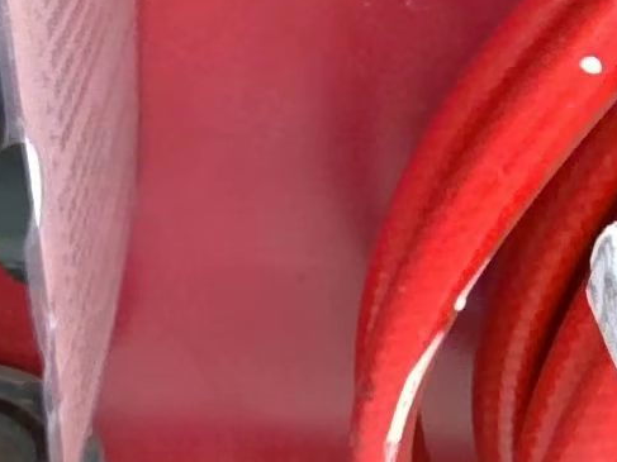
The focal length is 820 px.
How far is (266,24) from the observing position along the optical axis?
27.2 centimetres

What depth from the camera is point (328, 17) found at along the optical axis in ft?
0.891

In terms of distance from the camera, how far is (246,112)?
0.290 metres

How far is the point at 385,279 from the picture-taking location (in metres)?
0.233

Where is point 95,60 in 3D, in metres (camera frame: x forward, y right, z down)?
(0.189, -0.050, -0.040)

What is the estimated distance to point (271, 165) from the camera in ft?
0.996

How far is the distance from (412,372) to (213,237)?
128 millimetres

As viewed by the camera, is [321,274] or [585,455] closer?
[585,455]

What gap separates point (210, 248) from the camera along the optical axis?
0.326 metres

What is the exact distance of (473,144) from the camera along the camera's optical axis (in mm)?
205

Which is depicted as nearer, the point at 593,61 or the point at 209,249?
the point at 593,61

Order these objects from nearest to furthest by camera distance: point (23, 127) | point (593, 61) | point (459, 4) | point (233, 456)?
point (23, 127), point (593, 61), point (459, 4), point (233, 456)

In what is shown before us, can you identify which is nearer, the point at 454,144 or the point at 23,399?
the point at 454,144

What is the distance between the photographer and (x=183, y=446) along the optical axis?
399mm

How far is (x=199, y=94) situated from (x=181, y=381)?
5.77 inches

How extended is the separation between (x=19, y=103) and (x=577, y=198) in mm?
149

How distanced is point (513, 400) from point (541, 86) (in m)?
0.094

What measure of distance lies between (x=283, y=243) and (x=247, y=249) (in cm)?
1.4

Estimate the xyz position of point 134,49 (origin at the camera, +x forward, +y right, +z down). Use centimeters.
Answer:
(25.7, -5.5, -5.7)

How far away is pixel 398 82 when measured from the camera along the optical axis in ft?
0.937

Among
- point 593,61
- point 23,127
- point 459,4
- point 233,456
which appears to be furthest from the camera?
point 233,456

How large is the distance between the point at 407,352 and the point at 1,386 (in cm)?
20.3

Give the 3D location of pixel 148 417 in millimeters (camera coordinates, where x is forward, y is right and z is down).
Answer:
(385, -77, 90)
